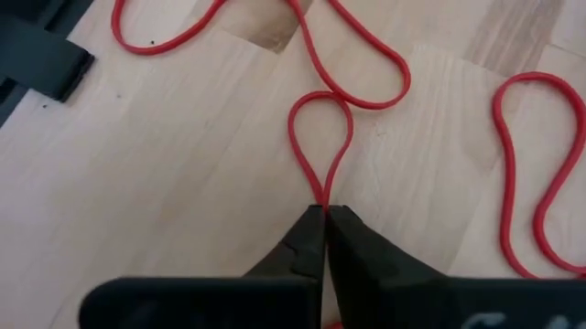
- the spot at pixel x=140, y=185 depth value (cm): 11.5
- Euclidean the spot at pixel x=36, y=43–the spot at pixel x=227, y=146 (cm): 9.4
- the spot at pixel x=36, y=43 depth value (cm): 12.4
- range to the spot at pixel x=7, y=175 (cm): 11.9
- the spot at pixel x=392, y=169 z-depth (cm): 11.0
- the spot at pixel x=227, y=146 camera depth (cm): 11.5
